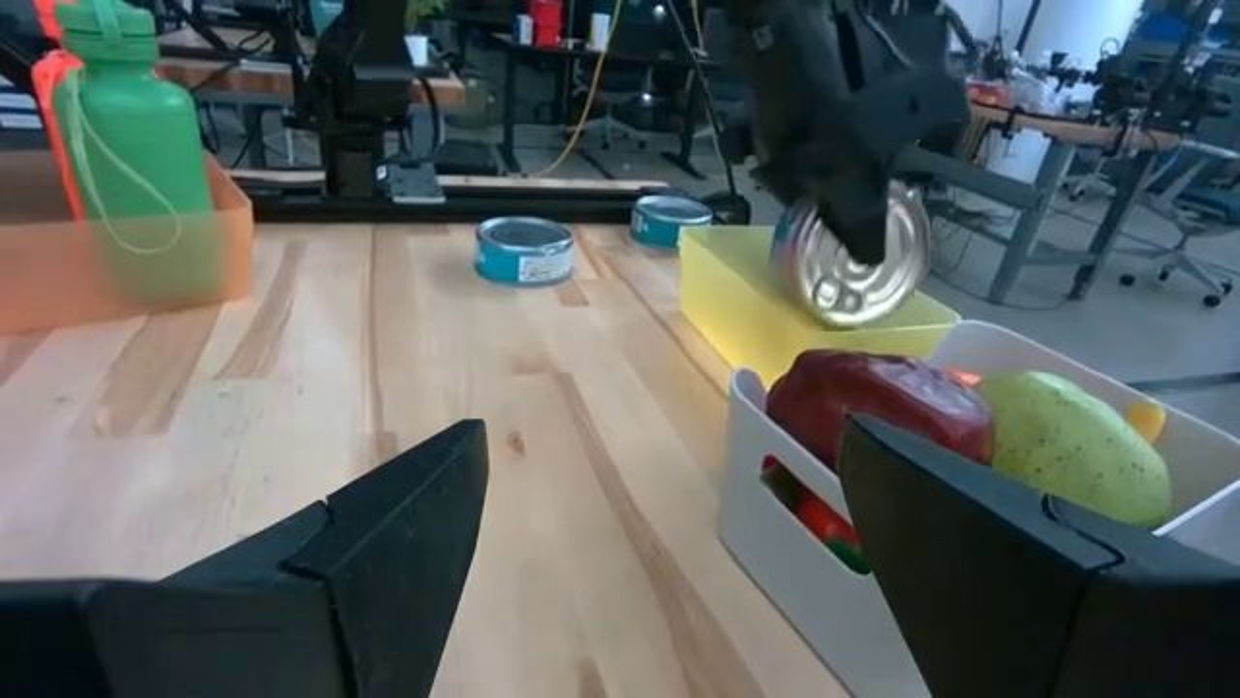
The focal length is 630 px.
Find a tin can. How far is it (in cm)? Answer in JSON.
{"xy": [665, 214], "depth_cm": 65.7}
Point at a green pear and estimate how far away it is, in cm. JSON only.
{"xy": [1070, 448], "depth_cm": 22.4}
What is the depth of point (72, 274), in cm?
38.3
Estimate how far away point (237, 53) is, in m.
1.38
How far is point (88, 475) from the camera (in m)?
0.29
